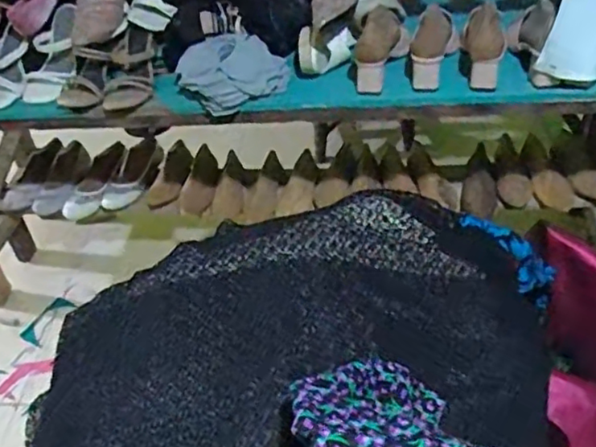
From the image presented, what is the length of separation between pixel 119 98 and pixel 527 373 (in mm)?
883

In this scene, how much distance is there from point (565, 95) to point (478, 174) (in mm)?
393

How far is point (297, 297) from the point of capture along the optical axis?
75.9 cm

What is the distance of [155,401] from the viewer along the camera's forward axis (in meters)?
0.73

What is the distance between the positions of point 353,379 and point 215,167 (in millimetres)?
1054

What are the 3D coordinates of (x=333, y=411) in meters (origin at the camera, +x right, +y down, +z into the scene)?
(0.032, 0.167, 0.552)

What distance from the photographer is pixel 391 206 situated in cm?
91.0

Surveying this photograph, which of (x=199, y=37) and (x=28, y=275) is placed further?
(x=28, y=275)

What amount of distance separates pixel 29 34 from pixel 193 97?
14.81 inches

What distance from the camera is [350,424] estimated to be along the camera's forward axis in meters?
0.54

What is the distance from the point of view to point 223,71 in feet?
3.80

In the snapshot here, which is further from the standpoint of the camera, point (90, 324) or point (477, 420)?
point (90, 324)

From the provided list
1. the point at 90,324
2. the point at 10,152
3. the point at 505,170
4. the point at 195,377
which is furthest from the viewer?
the point at 505,170

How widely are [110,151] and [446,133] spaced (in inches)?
42.82

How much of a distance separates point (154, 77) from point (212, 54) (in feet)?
0.43

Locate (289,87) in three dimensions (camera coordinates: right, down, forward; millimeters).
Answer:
(-17, -262, 1190)

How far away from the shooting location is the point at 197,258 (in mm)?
840

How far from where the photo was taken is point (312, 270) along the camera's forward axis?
0.78m

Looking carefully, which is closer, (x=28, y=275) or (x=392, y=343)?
(x=392, y=343)

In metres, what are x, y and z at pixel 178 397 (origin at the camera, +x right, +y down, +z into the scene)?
(-0.137, 0.201, 0.716)

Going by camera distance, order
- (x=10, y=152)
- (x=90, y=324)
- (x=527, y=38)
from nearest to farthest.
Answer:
(x=90, y=324)
(x=527, y=38)
(x=10, y=152)

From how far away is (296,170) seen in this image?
155.3 centimetres

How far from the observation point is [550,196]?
56.80 inches
